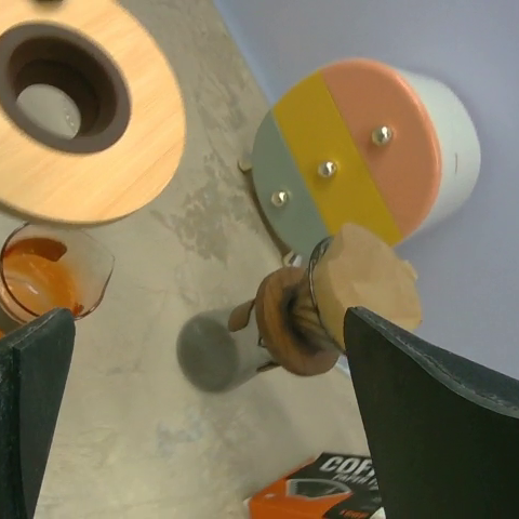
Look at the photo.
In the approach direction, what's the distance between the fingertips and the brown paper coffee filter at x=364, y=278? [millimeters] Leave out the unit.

137

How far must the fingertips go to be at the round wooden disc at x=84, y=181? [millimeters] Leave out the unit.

85

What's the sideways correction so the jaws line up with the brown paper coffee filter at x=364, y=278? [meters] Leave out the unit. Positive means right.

0.118

